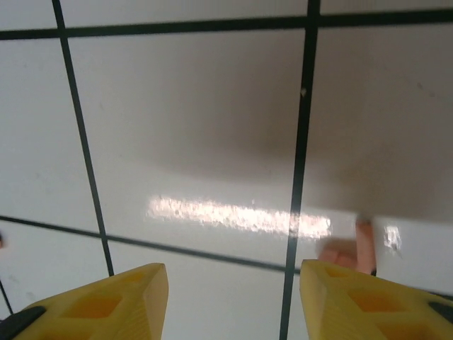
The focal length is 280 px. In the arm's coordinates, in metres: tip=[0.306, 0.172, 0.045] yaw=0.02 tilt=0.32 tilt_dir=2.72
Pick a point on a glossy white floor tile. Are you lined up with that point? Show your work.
Glossy white floor tile: pixel (44, 188)
Where the gripper would land: (253, 227)
Gap right in the picture ≈ -0.115 m
Gap up in the picture ≈ 0.008 m
Picture right, in the arm's axes = (cos(yaw), sin(yaw)) = (cos(0.02), sin(0.02)) = (1.000, 0.020)
Picture up, in the arm's axes = (-sin(yaw), cos(yaw)) = (-0.020, 1.000)
Move = gap right × picture right + gap up × picture up = -0.115 × (1.000, 0.020) + 0.008 × (-0.020, 1.000) = (-0.115, 0.006) m
Goal = tip + move = (0.306, 0.172) + (-0.115, 0.006) = (0.191, 0.178) m
Length of the move = √((-0.115)² + 0.006²) = 0.115 m
Lined up (within 0.02 m)? 0.115 ≥ 0.02, so no
